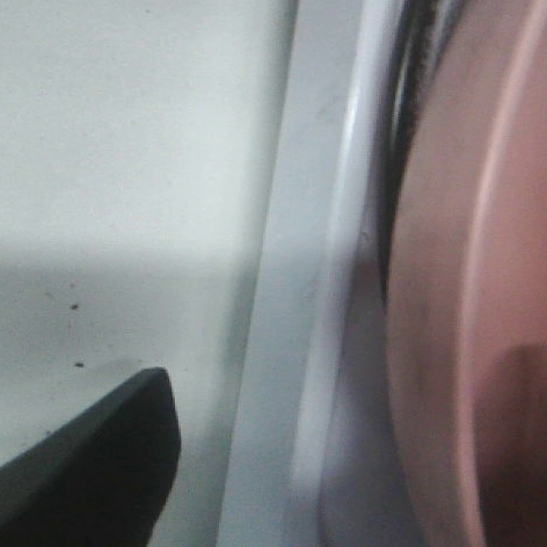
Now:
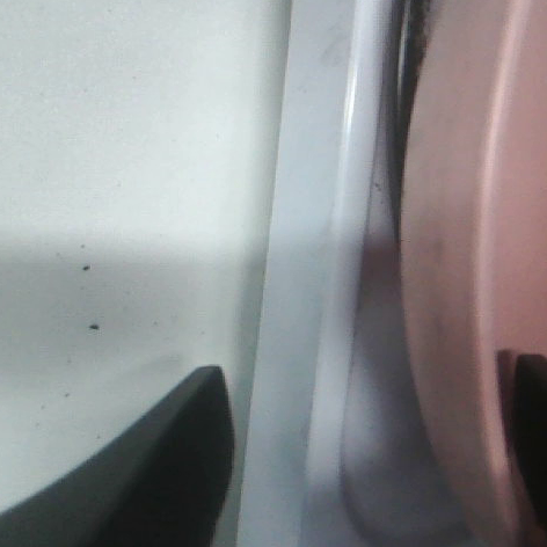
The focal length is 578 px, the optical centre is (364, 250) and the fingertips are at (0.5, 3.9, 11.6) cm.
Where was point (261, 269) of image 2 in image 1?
[251, 286]
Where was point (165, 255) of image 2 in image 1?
[154, 270]
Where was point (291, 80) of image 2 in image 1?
[288, 127]
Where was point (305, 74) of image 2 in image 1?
[301, 127]
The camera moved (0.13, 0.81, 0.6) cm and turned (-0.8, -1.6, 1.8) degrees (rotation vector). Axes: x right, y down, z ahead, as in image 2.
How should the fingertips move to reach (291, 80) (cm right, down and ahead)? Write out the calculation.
In image 1: (288, 127)
Lens distortion: small
Without the rotation = (288, 127) rotated by (0.8, 1.6, -1.8) degrees = (300, 121)
Disparity in y = 121 - 80 = 41 px
Pixels from centre = 121 - 250 = -129 px
Depth = (focal length · move down - pixels from centre · move ahead) / disparity = (578 · 0.81 - (-129) · 0.6) / 41 = (468.18 - (-77.4)) / 41 = 545.58 / 41 = 13.3 cm
Right of the camera = (x - centre x) · depth / focal length = (291 - 364) · 13.3 / 578 = -1.7 cm
Down from the camera = (y - centre y) · depth / focal length = (80 - 250) · 13.3 / 578 = -3.9 cm
From the fingertips = (right, down, depth) - fingertips = (-1.7, -3.9, 13.3) - (0.5, 3.9, 11.6) = (-2.2, -7.8, 1.7) cm
Is that point where the fingertips would close? no
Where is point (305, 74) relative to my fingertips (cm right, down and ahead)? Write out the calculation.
In image 1: (301, 127)
Lens distortion: small
Without the rotation = (301, 127) rotated by (0.8, 1.6, -1.8) degrees = (313, 121)
Disparity in y = 121 - 74 = 47 px
Pixels from centre = 121 - 250 = -129 px
Depth = (focal length · move down - pixels from centre · move ahead) / disparity = (578 · 0.81 - (-129) · 0.6) / 47 = (468.18 - (-77.4)) / 47 = 545.58 / 47 = 11.6 cm
Right of the camera = (x - centre x) · depth / focal length = (305 - 364) · 11.6 / 578 = -1.2 cm
Down from the camera = (y - centre y) · depth / focal length = (74 - 250) · 11.6 / 578 = -3.5 cm
From the fingertips = (right, down, depth) - fingertips = (-1.2, -3.5, 11.6) - (0.5, 3.9, 11.6) = (-1.7, -7.4, 0.0) cm
Is that point where the fingertips would close? no
